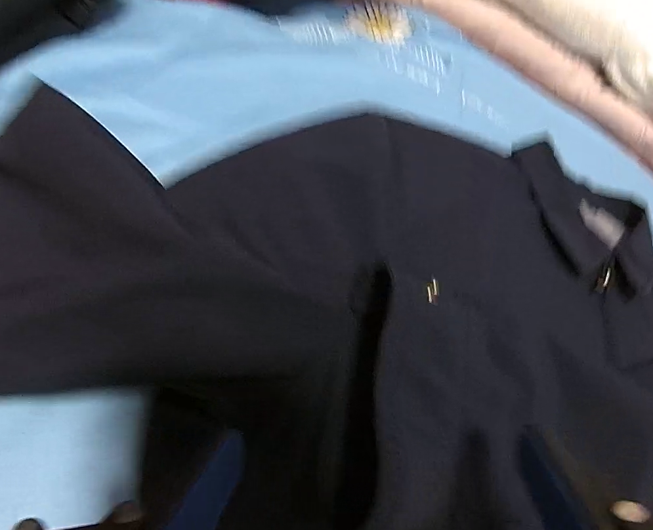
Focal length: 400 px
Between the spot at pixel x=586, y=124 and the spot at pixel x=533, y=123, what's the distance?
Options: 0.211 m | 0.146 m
0.146 m

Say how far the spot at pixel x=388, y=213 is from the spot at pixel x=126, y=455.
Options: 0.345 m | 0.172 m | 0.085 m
0.172 m

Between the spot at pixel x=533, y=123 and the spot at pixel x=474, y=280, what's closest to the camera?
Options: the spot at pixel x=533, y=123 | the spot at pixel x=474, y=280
the spot at pixel x=474, y=280

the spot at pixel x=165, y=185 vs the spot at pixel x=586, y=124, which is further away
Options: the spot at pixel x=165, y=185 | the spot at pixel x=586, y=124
the spot at pixel x=586, y=124

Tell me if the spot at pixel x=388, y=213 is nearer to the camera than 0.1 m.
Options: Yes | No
No

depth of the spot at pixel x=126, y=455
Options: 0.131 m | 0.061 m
0.131 m

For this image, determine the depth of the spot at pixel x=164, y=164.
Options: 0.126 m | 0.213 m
0.213 m

